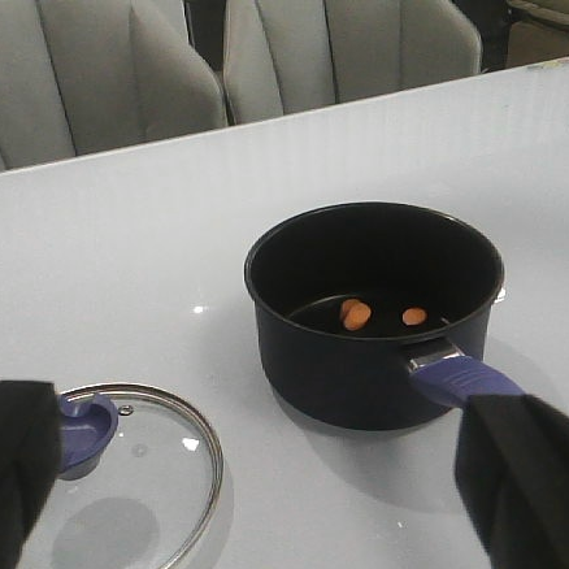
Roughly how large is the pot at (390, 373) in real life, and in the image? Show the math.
True size ≈ 15.4 cm
Opposite edges: (259, 338), (499, 290)
Apparent size = √((499 − 259)² + (338 − 290)²) = 245 px
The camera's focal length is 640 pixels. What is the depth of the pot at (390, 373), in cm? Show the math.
Depth = focal length × true size / apparent size = 640 × 15.4 / 245 = 40.2 cm
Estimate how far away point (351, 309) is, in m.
0.51
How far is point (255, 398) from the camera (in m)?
0.46
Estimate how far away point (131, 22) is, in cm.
106.1
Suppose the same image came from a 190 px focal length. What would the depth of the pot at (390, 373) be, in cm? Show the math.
Depth = focal length × true size / apparent size = 190 × 15.4 / 245 = 11.9 cm
